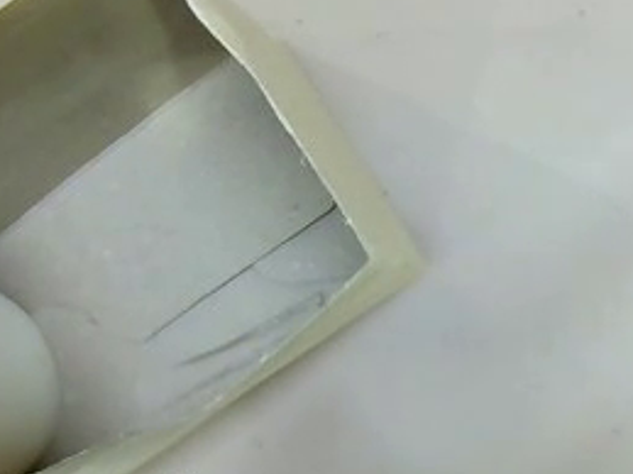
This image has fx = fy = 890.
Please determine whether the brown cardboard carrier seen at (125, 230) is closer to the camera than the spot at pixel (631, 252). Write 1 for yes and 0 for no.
0
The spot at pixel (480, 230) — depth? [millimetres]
238 millimetres
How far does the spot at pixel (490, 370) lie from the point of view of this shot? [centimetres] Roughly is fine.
23 centimetres
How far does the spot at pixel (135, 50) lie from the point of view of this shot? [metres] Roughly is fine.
0.22 metres
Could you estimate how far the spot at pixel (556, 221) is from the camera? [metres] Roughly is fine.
0.23 metres
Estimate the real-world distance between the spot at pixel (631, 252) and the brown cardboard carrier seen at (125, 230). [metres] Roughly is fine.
0.15 metres
